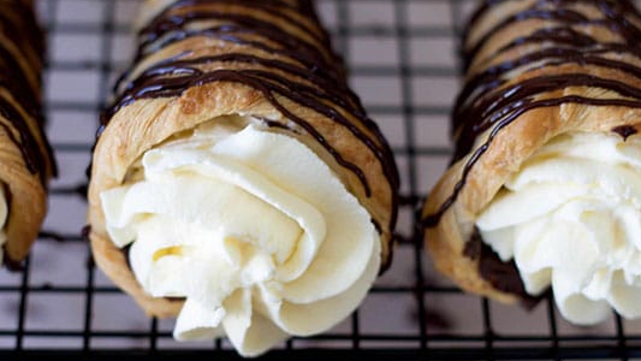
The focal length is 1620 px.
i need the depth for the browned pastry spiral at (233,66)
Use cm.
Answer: approximately 28.2 centimetres
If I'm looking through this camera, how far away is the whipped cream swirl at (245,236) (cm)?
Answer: approximately 27.2 centimetres
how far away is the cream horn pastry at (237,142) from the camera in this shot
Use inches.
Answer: approximately 10.8 inches
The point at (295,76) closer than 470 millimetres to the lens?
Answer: yes
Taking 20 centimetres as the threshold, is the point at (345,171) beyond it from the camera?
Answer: yes
